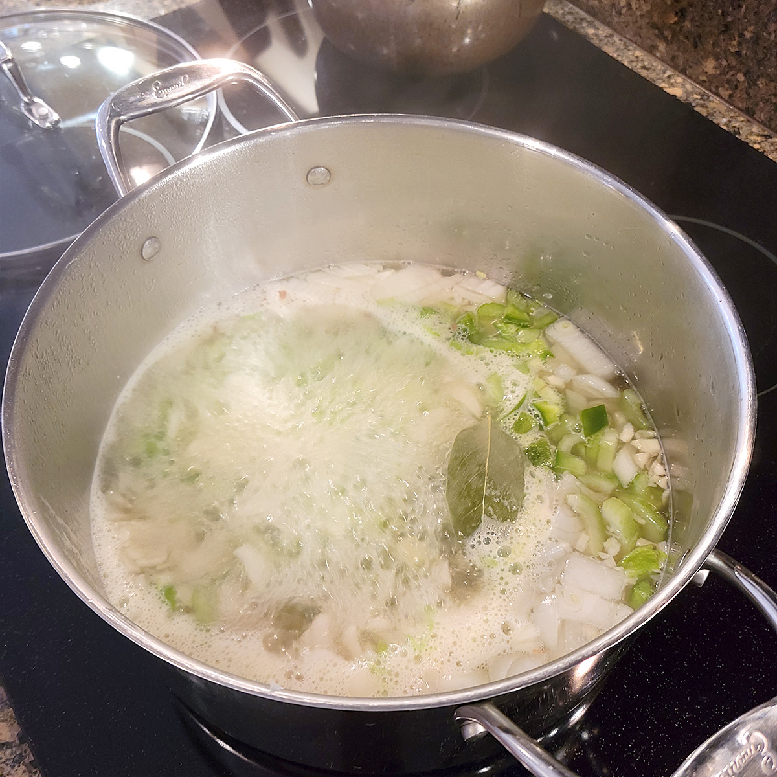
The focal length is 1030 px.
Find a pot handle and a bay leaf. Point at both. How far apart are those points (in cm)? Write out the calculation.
Pot handle: at (170, 96), depth ≈ 40.8 cm
Bay leaf: at (484, 476), depth ≈ 42.1 cm
Gap across the image ≈ 19.6 cm
Depth gap = 42.1 − 40.8 = 1.3 cm
Straight-line distance = √(gap across the image² + depth gap²) = √(19.6² + 1.3²) = 19.6 cm
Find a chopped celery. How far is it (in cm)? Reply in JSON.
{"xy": [621, 523], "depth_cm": 41.3}
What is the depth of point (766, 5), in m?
0.47
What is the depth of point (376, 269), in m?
0.50
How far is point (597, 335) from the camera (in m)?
0.47
